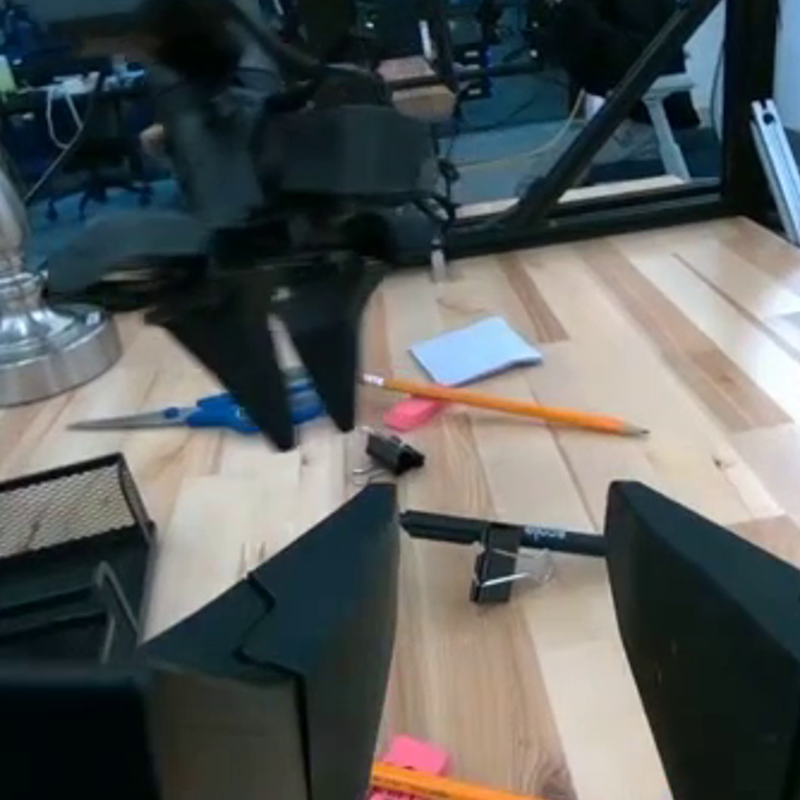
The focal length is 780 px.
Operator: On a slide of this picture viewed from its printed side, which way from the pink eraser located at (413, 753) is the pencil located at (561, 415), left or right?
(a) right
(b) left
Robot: (a) right
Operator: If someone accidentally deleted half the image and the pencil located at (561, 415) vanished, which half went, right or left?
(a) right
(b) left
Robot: (a) right
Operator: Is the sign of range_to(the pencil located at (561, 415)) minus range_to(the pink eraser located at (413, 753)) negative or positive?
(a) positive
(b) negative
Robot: (a) positive
